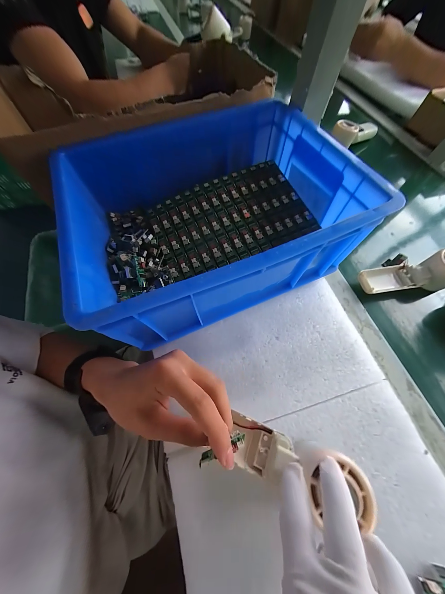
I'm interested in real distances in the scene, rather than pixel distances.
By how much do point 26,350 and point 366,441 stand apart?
42.7 centimetres

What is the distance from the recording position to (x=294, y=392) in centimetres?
23.2

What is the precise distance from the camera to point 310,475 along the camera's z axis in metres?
0.16

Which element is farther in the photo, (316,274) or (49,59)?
(49,59)

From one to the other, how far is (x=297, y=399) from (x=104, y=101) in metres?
0.83

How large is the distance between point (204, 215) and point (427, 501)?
0.41m

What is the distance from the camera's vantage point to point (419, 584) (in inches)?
6.55

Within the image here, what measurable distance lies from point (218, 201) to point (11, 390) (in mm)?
338

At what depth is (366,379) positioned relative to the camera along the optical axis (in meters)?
0.24

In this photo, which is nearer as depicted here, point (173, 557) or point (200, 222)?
point (200, 222)

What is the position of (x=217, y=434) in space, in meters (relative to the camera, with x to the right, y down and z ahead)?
(-0.003, 0.101, 0.140)

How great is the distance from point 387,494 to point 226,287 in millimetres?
271

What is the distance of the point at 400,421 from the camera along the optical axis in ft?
0.72

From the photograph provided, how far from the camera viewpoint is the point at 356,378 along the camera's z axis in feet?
0.78

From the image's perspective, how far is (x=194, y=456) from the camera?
0.676 ft

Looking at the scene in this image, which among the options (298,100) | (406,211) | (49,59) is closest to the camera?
(298,100)

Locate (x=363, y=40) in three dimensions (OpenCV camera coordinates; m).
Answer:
(0.392, -0.709, 0.529)

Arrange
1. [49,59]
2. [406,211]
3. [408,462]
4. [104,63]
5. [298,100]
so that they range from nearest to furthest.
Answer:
[408,462] < [298,100] < [49,59] < [406,211] < [104,63]

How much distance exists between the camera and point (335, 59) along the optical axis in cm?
23.7

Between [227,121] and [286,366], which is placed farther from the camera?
[227,121]

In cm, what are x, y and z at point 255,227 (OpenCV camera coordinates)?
(4.6, -9.6, 26.6)

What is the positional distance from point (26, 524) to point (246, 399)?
0.743ft

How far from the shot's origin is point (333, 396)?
230mm
